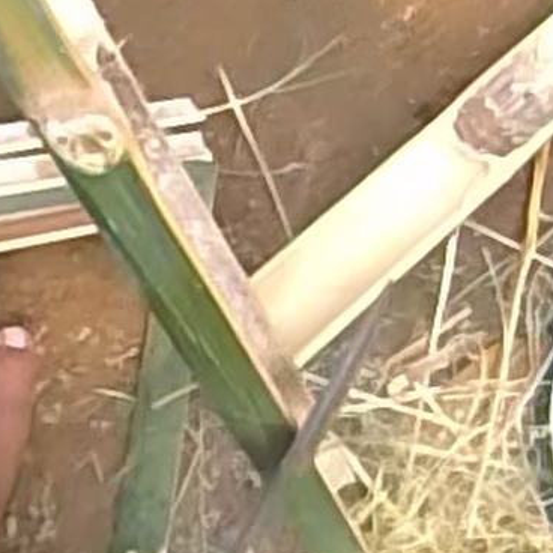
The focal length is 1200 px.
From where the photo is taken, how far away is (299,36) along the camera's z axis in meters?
0.833

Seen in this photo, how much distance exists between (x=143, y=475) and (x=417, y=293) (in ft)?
0.654

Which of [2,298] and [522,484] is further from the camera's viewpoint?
[2,298]

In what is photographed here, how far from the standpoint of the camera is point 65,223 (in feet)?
2.403

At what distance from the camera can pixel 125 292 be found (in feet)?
2.398

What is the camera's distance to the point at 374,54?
2.706ft

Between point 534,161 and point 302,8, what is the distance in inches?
8.39

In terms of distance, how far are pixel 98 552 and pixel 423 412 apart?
193 mm

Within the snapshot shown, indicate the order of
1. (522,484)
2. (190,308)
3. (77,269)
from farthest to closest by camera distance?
1. (77,269)
2. (522,484)
3. (190,308)

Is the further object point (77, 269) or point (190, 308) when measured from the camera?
point (77, 269)

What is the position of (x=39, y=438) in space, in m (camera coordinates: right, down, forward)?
(-0.133, 0.092, 0.692)

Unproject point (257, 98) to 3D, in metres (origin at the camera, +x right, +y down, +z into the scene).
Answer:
(-0.012, -0.118, 0.799)

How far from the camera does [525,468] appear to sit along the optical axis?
2.113 feet

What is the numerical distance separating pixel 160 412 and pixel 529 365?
210mm

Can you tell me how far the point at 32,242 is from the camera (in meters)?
0.726

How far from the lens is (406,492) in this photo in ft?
2.119

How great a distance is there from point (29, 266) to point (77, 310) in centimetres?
4.2

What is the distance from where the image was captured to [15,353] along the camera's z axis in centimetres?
69.9

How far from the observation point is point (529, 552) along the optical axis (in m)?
0.617

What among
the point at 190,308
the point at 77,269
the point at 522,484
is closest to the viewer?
the point at 190,308

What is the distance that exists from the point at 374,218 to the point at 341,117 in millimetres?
107

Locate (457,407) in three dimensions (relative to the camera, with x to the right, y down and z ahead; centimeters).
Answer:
(10.2, 7.4, 67.0)
